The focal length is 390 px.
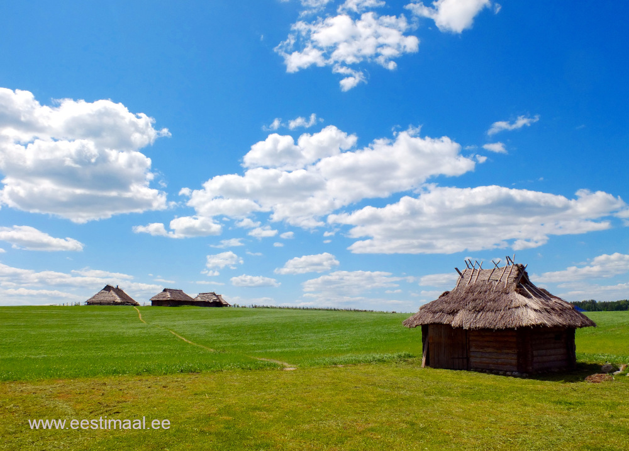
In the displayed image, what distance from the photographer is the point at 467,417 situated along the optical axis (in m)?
11.9

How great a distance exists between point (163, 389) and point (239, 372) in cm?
471

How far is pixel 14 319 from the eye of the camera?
5025 cm

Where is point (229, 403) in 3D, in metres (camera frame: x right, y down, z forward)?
(-2.90, 6.04, 13.30)

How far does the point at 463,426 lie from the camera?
11.1 metres

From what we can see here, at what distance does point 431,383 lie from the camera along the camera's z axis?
17.0 m

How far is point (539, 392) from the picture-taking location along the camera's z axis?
15.2 m

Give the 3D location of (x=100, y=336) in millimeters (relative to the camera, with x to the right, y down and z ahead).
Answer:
(-19852, 10232, 36281)

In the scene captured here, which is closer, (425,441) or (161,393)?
(425,441)

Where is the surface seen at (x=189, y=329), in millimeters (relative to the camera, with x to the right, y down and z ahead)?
(-13656, 11386, 42812)

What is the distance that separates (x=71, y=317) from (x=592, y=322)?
5935cm

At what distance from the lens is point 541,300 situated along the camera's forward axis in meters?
20.9

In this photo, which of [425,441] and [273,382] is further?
[273,382]

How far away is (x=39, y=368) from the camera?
19.8 m

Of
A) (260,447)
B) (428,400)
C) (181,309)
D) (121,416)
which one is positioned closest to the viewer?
(260,447)

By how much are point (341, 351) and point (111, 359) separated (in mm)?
14984

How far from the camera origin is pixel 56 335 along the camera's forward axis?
3638 cm

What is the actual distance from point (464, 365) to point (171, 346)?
2101 cm

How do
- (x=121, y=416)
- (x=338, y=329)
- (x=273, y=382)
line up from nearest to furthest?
(x=121, y=416)
(x=273, y=382)
(x=338, y=329)

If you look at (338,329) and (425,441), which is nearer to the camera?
(425,441)

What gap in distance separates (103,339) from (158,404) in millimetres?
24954

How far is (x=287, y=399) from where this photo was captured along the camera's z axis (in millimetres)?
14039

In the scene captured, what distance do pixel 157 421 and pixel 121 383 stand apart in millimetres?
6308
